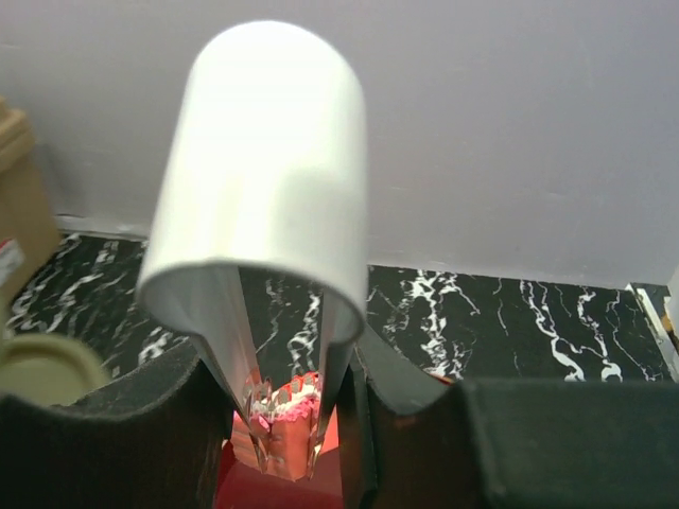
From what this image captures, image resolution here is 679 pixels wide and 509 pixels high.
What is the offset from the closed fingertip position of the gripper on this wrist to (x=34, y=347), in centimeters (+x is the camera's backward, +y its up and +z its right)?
(-16.4, -4.7, -20.1)

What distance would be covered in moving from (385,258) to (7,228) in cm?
44.0

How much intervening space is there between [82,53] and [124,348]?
12.81 inches

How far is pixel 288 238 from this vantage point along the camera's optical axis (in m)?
0.060

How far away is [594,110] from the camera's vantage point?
46.3cm

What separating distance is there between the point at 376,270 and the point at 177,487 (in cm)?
51.6

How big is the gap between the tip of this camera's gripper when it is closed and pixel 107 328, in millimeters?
433

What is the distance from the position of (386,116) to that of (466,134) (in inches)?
3.37

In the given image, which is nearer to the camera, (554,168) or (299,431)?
(299,431)

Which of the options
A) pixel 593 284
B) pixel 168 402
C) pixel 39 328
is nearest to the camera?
pixel 168 402

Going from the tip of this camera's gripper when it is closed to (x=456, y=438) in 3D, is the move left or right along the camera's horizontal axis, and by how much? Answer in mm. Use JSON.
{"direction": "right", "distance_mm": 27}

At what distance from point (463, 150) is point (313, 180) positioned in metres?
0.470

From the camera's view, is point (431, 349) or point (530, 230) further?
point (530, 230)

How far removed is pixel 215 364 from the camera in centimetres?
9.4

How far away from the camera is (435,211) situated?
1.810 ft

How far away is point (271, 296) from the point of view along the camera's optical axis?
1.791 ft

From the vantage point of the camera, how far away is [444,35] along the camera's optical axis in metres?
0.439

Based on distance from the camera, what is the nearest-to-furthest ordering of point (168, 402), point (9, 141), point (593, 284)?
point (168, 402)
point (9, 141)
point (593, 284)

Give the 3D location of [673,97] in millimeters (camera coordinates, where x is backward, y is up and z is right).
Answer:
(-444, 146, 309)

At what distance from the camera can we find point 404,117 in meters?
0.490

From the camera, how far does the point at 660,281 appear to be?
580mm

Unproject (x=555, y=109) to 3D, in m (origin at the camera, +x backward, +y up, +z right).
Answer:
(-0.468, 0.143, 0.213)

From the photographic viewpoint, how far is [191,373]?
86mm

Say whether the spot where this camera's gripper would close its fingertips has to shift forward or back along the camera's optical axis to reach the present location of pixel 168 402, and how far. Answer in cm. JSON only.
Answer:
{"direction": "back", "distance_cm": 7.8}

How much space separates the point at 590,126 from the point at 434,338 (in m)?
0.267

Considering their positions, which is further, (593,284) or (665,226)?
(593,284)

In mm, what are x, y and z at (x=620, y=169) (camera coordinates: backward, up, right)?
(-497, 89, 292)
